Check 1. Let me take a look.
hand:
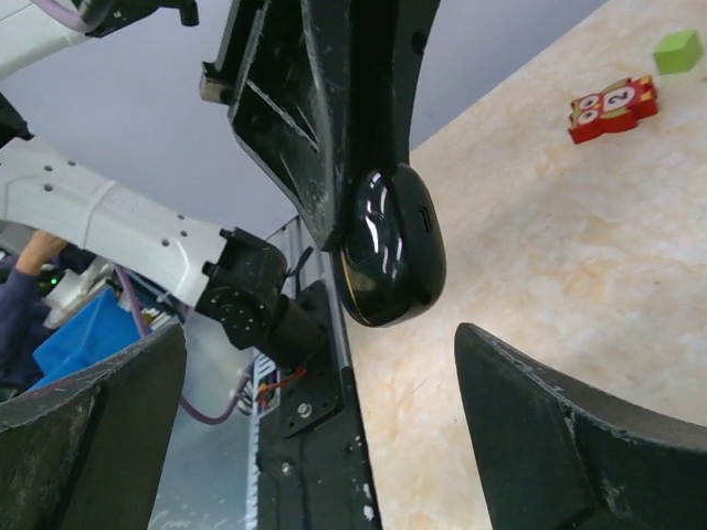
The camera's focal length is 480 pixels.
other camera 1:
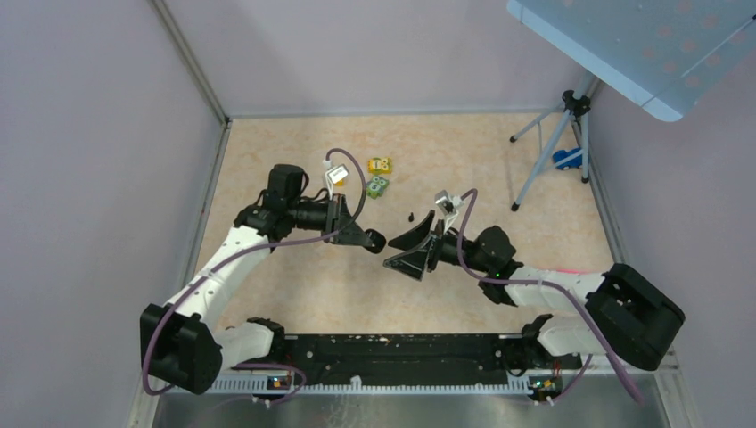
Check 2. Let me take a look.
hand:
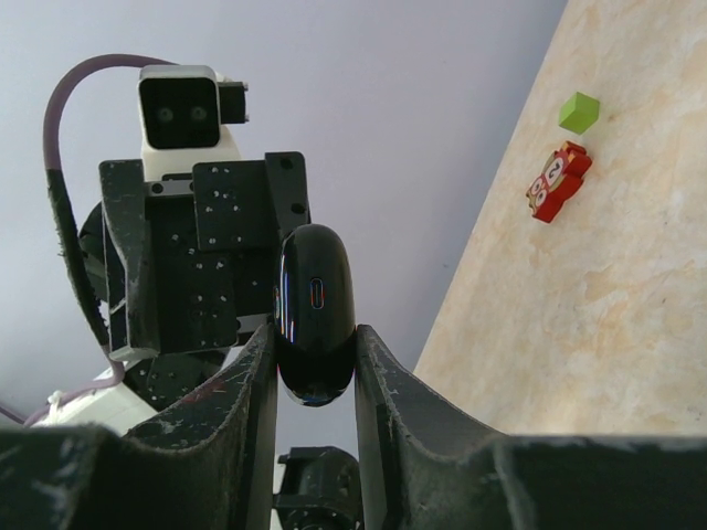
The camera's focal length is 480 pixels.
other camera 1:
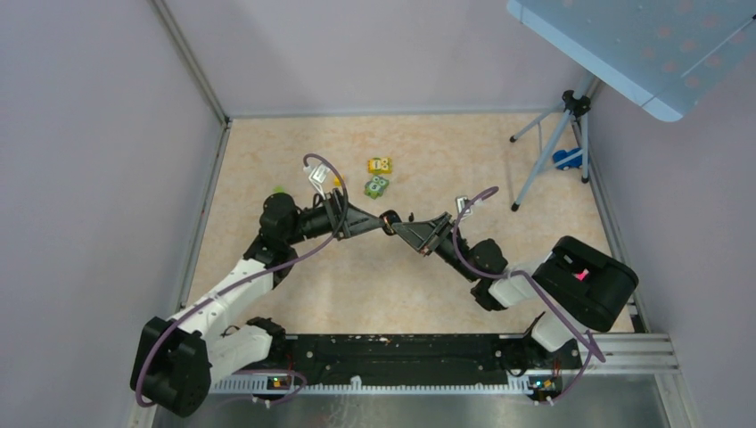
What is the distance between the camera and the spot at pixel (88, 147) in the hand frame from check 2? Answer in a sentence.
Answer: Looking through the camera, the spot at pixel (88, 147) in the hand frame from check 2 is about 68.1 cm away.
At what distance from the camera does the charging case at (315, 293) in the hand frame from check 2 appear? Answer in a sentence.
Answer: The range from the camera to the charging case at (315, 293) in the hand frame from check 2 is 13.1 cm.
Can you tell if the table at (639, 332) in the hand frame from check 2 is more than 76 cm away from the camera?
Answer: no
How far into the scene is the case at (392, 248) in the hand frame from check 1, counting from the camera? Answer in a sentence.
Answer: The case at (392, 248) in the hand frame from check 1 lies at roughly 14.5 cm from the camera.
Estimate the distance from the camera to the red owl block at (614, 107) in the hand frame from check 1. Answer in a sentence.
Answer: Looking through the camera, the red owl block at (614, 107) in the hand frame from check 1 is about 43.6 cm away.
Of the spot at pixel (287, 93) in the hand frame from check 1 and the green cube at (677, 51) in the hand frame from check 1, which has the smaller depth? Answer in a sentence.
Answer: Of the spot at pixel (287, 93) in the hand frame from check 1 and the green cube at (677, 51) in the hand frame from check 1, the one in front from the camera's view is the spot at pixel (287, 93) in the hand frame from check 1.
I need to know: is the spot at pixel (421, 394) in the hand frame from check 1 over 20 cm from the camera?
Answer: yes
